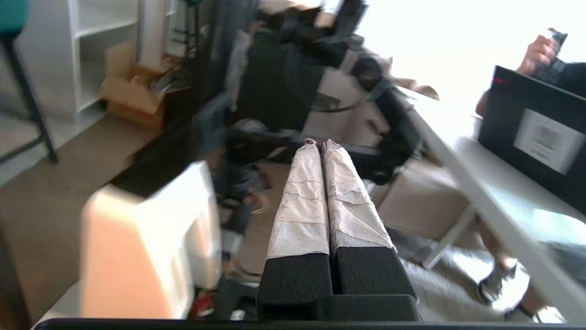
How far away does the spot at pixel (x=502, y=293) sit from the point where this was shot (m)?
Approx. 1.36 metres

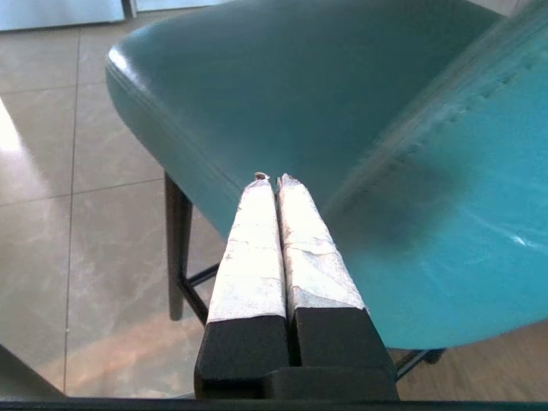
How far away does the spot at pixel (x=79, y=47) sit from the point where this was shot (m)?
Approx. 1.57 metres

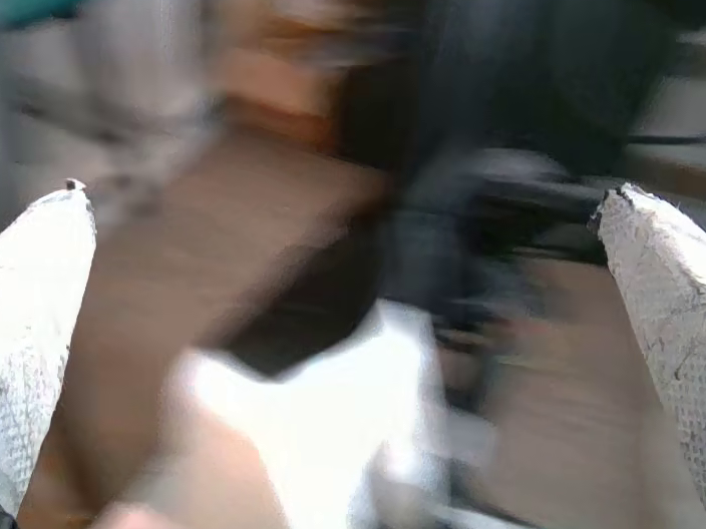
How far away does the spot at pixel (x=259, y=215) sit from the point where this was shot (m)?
Approx. 1.56 metres

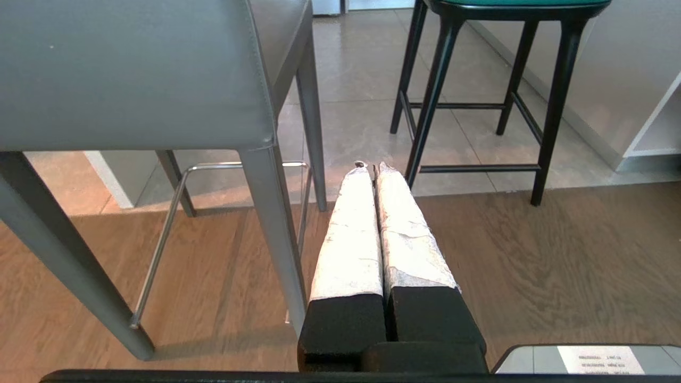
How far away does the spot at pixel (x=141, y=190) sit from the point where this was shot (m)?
Approx. 1.11 metres

